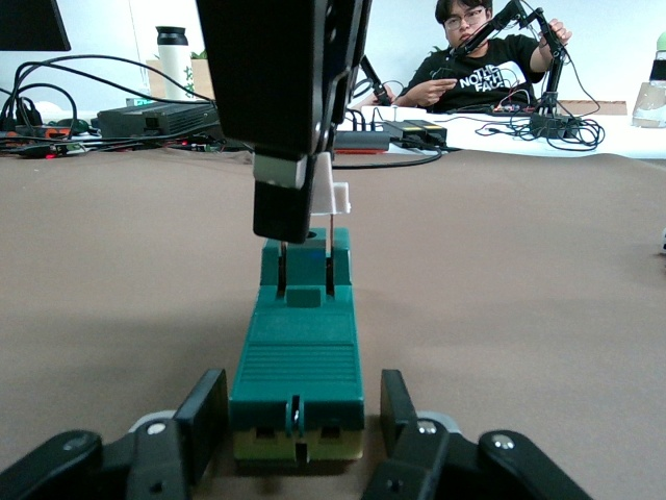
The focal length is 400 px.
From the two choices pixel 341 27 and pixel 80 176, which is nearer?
pixel 341 27

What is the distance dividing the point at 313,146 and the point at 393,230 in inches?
8.37

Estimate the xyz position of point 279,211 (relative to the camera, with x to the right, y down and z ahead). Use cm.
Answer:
(-2.2, -1.6, 15.4)

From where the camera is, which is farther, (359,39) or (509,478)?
(359,39)

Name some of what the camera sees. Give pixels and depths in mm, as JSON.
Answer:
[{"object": "load switch", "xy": [298, 364], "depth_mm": 140}]

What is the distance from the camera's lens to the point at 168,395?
166 mm

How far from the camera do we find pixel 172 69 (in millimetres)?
950

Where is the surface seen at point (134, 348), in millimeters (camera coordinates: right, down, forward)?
(-97, 45, 193)

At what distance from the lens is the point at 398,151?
2.235ft

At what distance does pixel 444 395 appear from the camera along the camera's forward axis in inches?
6.58

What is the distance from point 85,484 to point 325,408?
65 millimetres

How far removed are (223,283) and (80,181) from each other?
0.329 meters

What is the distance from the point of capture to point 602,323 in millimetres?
214

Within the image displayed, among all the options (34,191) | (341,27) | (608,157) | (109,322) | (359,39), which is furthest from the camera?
(608,157)

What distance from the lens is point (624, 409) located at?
16.0 cm

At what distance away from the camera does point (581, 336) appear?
203 mm

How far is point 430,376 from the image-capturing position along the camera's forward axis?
0.580 feet

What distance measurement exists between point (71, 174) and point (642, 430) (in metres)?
0.586
